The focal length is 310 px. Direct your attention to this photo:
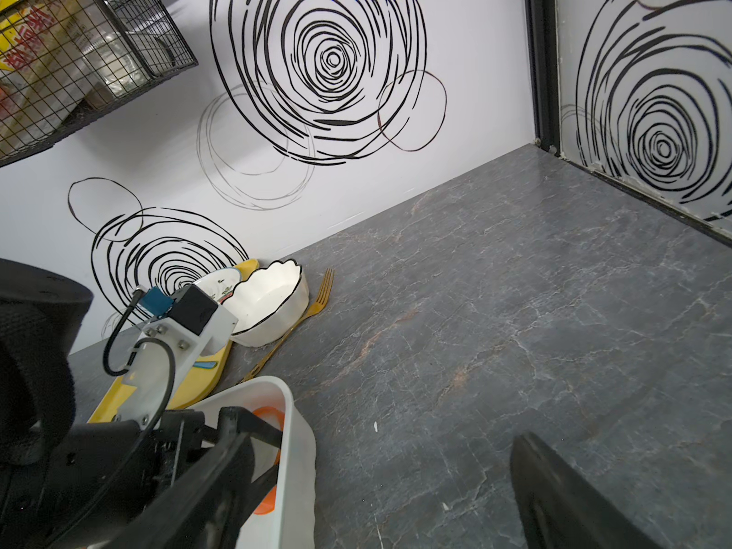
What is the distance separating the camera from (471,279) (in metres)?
0.35

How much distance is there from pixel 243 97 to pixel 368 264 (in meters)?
0.33

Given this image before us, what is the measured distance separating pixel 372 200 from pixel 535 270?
345 mm

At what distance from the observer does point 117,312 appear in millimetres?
695

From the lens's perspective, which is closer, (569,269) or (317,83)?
(569,269)

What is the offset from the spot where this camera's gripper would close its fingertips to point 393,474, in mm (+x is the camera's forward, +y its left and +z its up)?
(145, -17, -95)

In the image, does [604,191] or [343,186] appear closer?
[604,191]

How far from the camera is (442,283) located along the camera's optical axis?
0.37m

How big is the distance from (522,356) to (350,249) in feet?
1.08

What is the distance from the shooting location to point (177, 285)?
0.67 m

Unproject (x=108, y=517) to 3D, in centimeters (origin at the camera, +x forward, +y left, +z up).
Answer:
(16.7, 13.3, -11.8)

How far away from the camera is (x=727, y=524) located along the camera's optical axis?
0.15m

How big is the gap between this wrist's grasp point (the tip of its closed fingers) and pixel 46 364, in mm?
151

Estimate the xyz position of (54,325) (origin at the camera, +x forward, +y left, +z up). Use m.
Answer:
(0.140, 0.134, -0.021)

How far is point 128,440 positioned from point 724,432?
1.150 feet

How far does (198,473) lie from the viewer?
77 millimetres

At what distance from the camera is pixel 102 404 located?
0.48 metres

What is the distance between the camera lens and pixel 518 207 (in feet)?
1.35

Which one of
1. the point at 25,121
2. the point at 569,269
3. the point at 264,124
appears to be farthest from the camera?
the point at 264,124

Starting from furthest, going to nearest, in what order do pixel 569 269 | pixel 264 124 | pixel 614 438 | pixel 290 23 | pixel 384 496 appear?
1. pixel 264 124
2. pixel 290 23
3. pixel 569 269
4. pixel 384 496
5. pixel 614 438

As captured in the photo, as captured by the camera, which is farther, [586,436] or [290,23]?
[290,23]

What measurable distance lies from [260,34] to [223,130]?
0.15 meters

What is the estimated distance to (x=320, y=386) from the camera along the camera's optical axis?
1.108 feet

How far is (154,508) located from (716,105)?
47.6 centimetres

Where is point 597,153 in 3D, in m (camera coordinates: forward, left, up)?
(0.457, -0.360, 0.174)

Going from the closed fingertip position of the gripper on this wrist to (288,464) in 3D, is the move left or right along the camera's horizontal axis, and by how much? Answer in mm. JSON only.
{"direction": "left", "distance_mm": 58}

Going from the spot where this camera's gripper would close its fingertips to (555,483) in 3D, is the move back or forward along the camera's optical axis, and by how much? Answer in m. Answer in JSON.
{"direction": "back", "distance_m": 0.025}
